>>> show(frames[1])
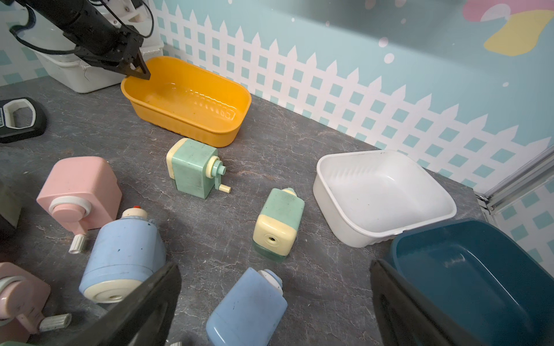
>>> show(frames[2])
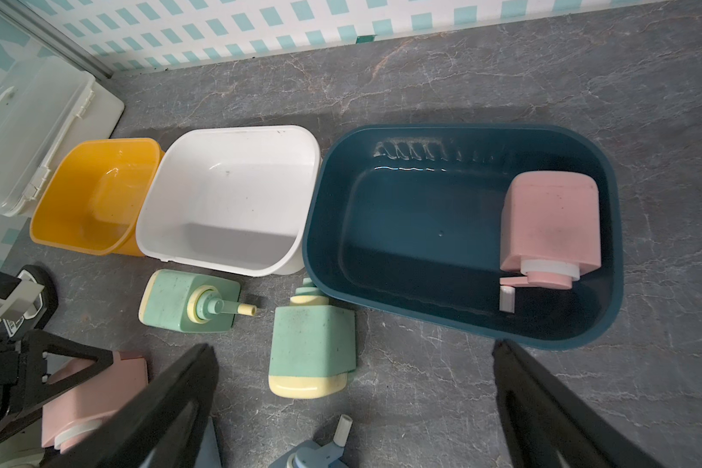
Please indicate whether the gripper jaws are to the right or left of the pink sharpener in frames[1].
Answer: right
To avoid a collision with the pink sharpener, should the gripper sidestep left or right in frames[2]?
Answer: left
